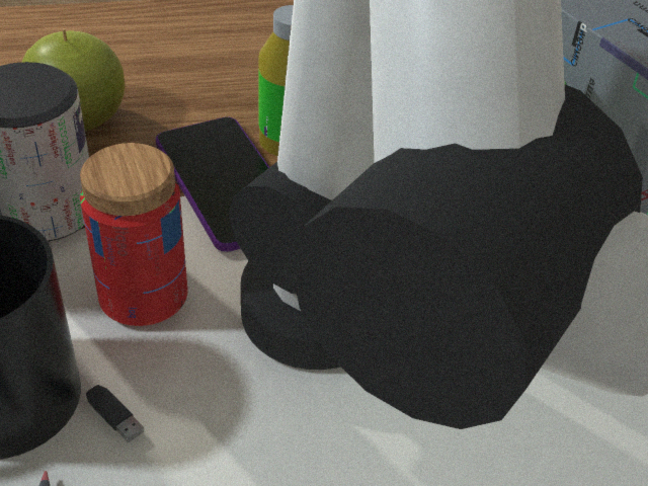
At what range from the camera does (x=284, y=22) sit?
67.4 cm

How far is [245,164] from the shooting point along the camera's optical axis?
720 millimetres

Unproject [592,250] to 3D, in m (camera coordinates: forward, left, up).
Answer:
(0.252, -0.076, -0.002)

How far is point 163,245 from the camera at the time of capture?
1.828 ft

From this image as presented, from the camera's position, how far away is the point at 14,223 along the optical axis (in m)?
0.51

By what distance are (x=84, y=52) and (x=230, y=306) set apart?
24.7 centimetres

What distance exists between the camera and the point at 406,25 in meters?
0.26

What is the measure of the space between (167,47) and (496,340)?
2.261 ft

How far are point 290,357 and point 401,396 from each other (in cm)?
30.9

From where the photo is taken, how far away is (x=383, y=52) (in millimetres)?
267

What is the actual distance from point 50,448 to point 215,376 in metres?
0.11

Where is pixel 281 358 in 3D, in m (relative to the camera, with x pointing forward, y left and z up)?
(0.578, 0.027, -0.075)

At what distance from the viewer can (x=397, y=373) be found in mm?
264

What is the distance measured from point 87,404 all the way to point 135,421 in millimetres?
37

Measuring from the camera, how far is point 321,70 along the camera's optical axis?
1.461ft

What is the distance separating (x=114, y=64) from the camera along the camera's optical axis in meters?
0.73

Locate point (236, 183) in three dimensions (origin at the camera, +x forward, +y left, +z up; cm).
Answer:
(70.2, 6.8, 4.6)

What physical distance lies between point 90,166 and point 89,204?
23mm
